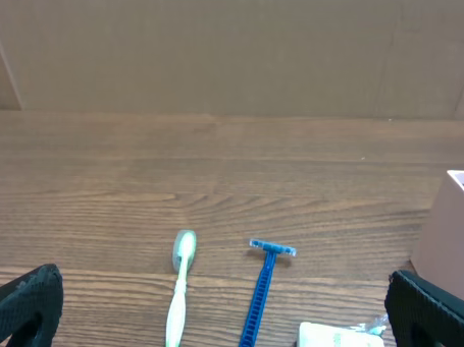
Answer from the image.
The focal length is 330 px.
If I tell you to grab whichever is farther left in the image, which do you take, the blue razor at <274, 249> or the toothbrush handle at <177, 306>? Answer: the toothbrush handle
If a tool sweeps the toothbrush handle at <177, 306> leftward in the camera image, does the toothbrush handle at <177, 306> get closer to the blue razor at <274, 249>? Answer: no
